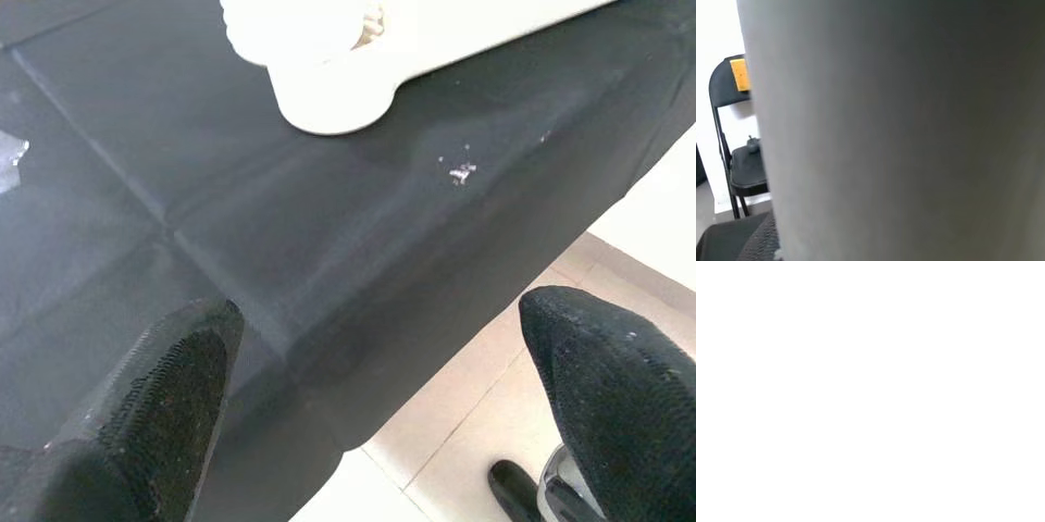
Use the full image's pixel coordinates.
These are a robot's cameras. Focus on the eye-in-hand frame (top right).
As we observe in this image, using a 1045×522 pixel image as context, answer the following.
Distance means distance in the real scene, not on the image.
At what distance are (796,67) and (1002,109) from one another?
0.095 feet

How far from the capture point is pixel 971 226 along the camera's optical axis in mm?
49

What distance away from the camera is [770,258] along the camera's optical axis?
0.220 feet

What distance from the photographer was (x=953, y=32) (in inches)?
1.61

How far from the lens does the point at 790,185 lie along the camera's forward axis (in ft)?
0.185

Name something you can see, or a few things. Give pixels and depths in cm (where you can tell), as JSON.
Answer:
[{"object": "black folding chair", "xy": [748, 170]}, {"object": "leg", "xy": [926, 134], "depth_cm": 4.5}]

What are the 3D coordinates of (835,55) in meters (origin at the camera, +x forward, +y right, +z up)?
(0.045, -0.005, 0.010)

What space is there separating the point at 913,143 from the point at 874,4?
19 mm

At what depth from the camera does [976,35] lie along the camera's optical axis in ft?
0.134

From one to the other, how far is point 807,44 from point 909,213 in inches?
1.14

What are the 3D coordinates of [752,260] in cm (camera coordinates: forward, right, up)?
(6.7, -2.5, -2.7)

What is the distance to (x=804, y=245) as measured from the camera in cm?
5.9

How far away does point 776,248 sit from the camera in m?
0.069

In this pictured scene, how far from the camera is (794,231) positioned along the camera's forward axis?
0.195 ft
